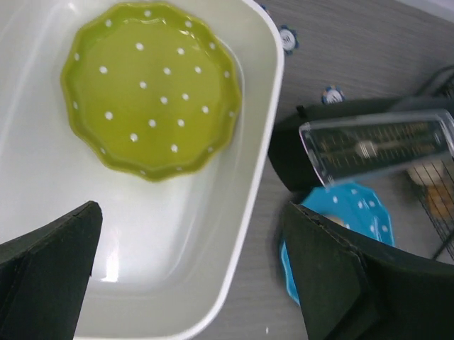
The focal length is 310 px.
**Question:** In a left-right mirrored copy of this photo, which side shows the white tub at <1, 141>, left or right? Answer in JSON.
**Answer:** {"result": "right"}

**Question:** Someone facing the camera is told to glance toward the white tub at <1, 141>. With 12 o'clock straight ahead, should they glance nearer 9 o'clock or 3 o'clock? Answer in JSON.
**Answer:** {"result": "3 o'clock"}

